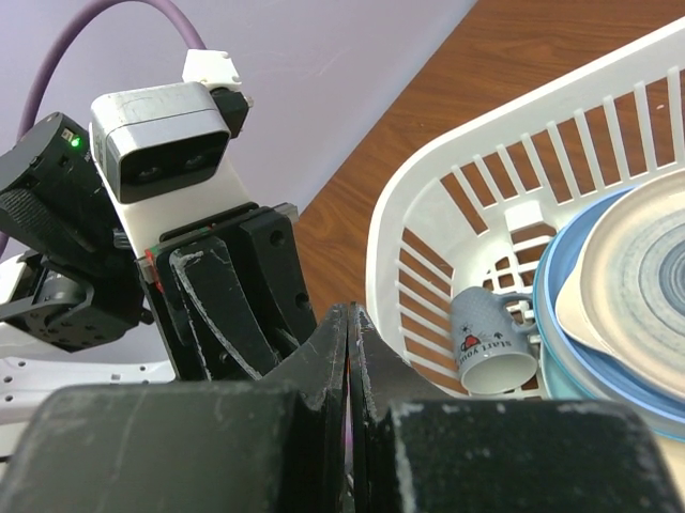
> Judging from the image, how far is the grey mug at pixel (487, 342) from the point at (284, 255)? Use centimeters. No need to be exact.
23cm
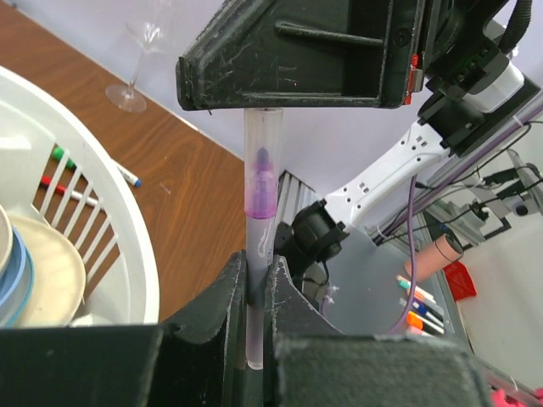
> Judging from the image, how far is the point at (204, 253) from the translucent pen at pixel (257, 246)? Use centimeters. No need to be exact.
43cm
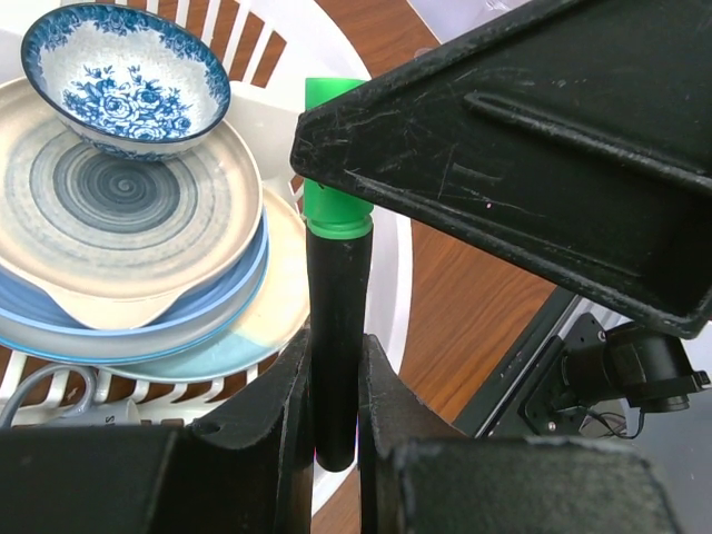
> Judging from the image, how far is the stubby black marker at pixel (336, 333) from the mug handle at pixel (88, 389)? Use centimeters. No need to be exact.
22cm
